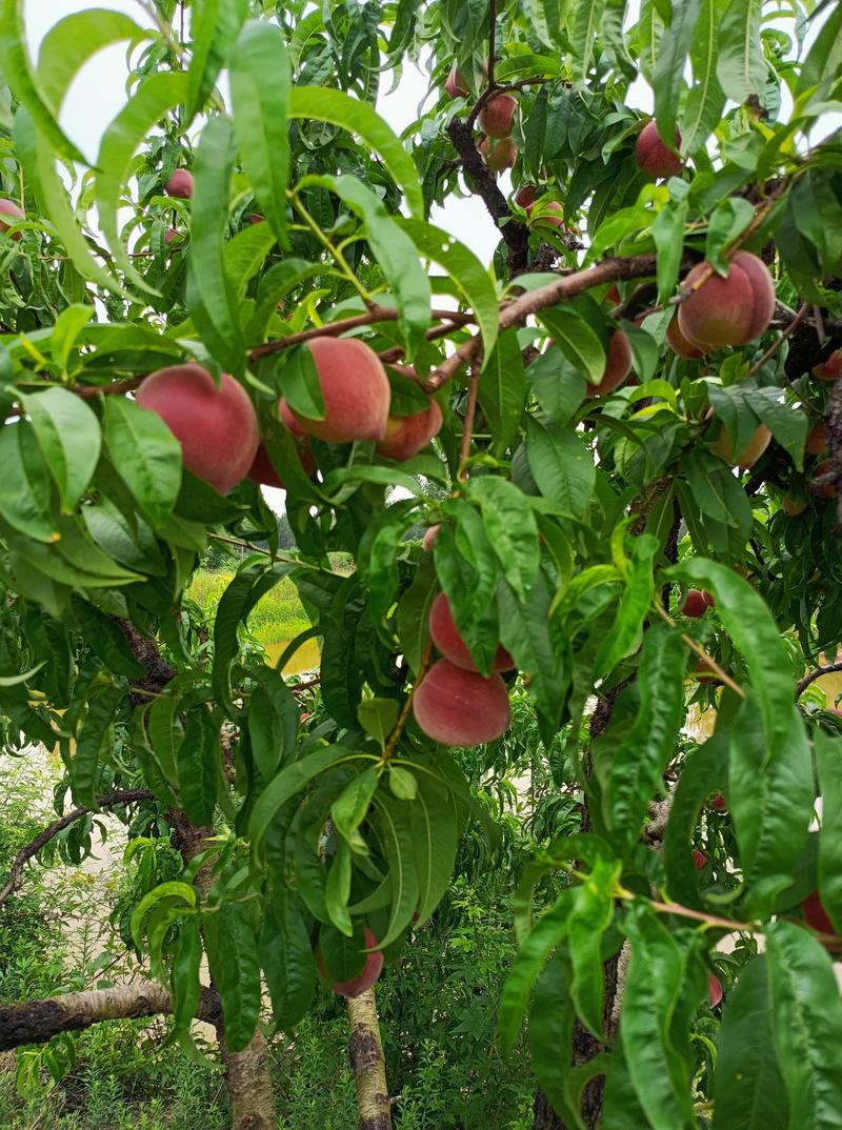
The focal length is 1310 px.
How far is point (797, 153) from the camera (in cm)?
80.6
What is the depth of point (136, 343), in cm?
69.4
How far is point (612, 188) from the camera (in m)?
1.312
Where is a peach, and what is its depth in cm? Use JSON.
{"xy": [204, 422], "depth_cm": 68.4}
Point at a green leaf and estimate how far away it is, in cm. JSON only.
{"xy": [211, 248], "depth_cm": 61.2}
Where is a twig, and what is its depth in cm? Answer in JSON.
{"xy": [781, 339], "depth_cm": 100.6}
